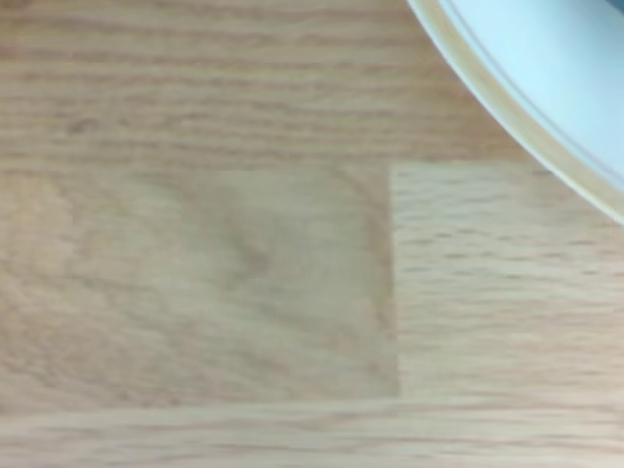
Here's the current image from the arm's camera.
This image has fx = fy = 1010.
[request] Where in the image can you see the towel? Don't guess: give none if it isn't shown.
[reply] none
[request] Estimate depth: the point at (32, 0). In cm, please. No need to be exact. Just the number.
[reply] 21
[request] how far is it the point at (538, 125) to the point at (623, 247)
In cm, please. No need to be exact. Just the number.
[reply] 4
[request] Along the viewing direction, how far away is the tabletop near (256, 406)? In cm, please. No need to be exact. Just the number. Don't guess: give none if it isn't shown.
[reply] 21
